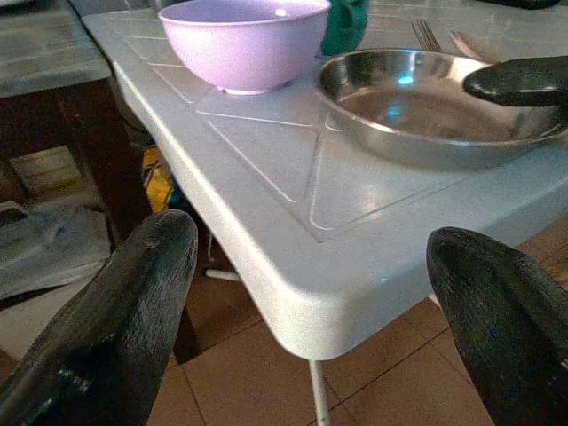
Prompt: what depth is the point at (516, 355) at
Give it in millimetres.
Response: Looks like 65 millimeters.

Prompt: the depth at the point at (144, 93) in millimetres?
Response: It's 319 millimeters away.

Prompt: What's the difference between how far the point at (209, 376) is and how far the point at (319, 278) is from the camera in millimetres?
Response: 683 millimeters.

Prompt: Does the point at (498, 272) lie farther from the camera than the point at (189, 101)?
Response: No

